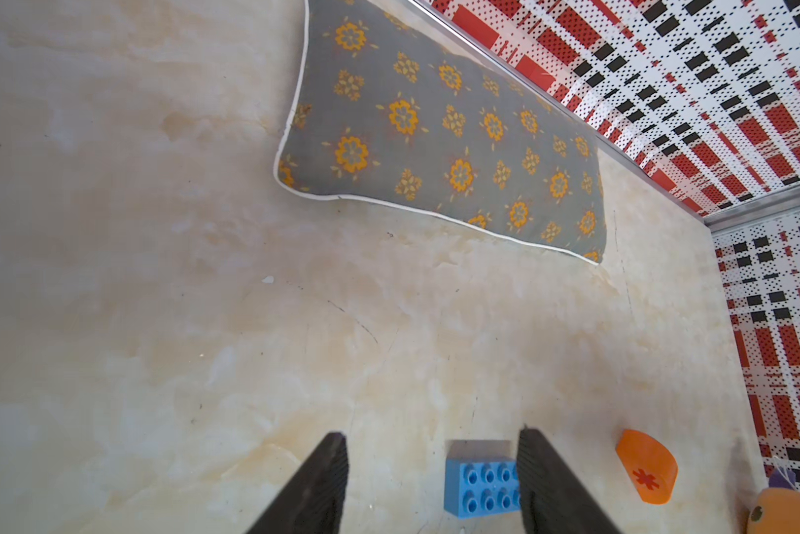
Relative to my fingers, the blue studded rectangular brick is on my right.
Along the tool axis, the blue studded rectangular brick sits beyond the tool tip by nine centimetres.
